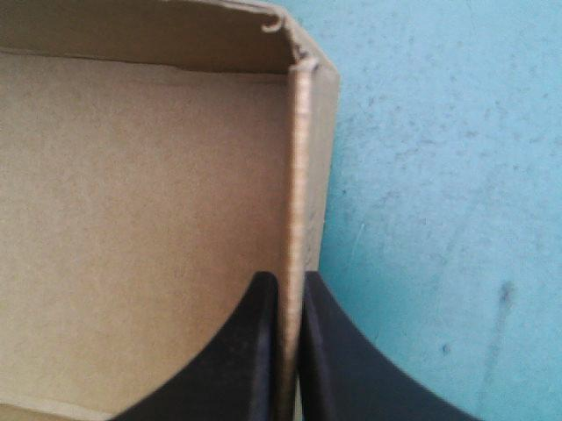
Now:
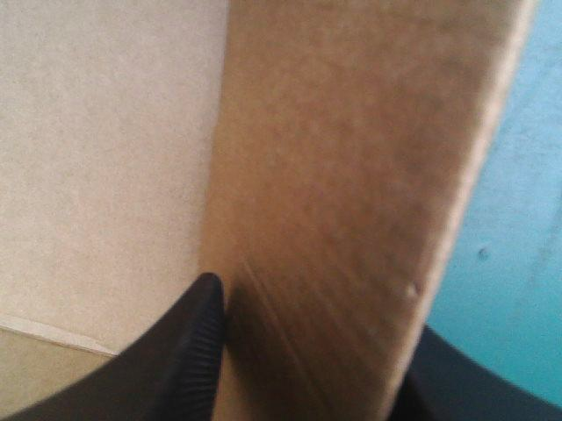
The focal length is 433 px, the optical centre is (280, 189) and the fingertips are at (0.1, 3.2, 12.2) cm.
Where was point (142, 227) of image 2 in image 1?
[153, 305]
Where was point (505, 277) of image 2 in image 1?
[466, 371]
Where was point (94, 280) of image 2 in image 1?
[113, 357]
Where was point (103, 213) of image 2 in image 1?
[120, 295]
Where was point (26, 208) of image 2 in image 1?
[56, 296]
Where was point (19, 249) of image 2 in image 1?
[50, 334]
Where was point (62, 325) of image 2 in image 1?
[85, 404]
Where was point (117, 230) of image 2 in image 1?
[132, 309]
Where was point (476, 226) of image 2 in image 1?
[438, 325]
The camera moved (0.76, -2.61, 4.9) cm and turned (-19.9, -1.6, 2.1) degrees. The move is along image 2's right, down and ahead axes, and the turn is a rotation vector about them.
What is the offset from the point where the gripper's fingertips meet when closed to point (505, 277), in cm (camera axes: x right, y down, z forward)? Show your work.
Match in image 1: (466, 371)
Lens distortion: small
With the camera's turn undone = (466, 371) rotated by (19.9, 1.6, -2.1) degrees = (469, 206)
Disparity in y = 206 − 277 = -71 px
Pixels from centre = 206 − 189 = 17 px
Depth = (focal length × move down − pixels from centre × move ahead) / disparity = (433 × (-2.61) − 17 × 4.9) / (-71) = (-1130.13 − 83.3) / (-71) = -1213.43 / (-71) = 17.1 cm
Right of the camera = (x − centre x) × depth / focal length = (505 − 280) × 17.1 / 433 = 8.9 cm
Down from the camera = (y − centre y) × depth / focal length = (277 − 189) × 17.1 / 433 = 3.5 cm
Offset = (right, down, depth) − fingertips = (8.9, 3.5, 17.1) − (0.1, 3.2, 12.2) = (8.8, 0.3, 4.9) cm
Between the fingers? no
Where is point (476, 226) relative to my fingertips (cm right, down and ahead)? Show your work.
Match in image 1: (438, 325)
Lens distortion: small
With the camera's turn undone = (438, 325) rotated by (19.9, 1.6, -2.1) degrees = (447, 165)
Disparity in y = 165 − 226 = -61 px
Pixels from centre = 165 − 189 = -24 px
Depth = (focal length × move down − pixels from centre × move ahead) / disparity = (433 × (-2.61) − (-24) × 4.9) / (-61) = (-1130.13 − (-117.6)) / (-61) = -1012.53 / (-61) = 16.6 cm
Right of the camera = (x − centre x) × depth / focal length = (476 − 280) × 16.6 / 433 = 7.5 cm
Down from the camera = (y − centre y) × depth / focal length = (226 − 189) × 16.6 / 433 = 1.4 cm
Offset = (right, down, depth) − fingertips = (7.5, 1.4, 16.6) − (0.1, 3.2, 12.2) = (7.4, -1.8, 4.4) cm
Between the fingers? no
